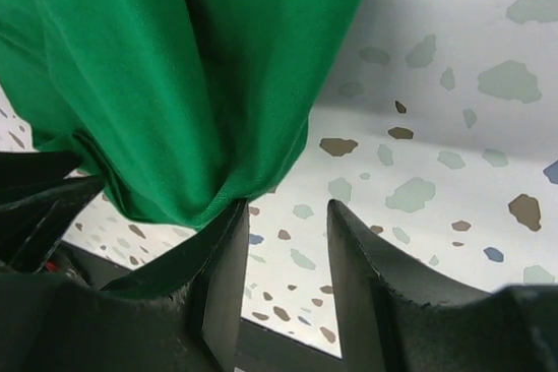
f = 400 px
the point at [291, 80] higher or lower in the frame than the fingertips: higher
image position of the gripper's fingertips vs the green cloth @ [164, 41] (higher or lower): lower
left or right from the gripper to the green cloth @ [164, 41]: left
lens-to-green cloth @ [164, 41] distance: 0.125 m
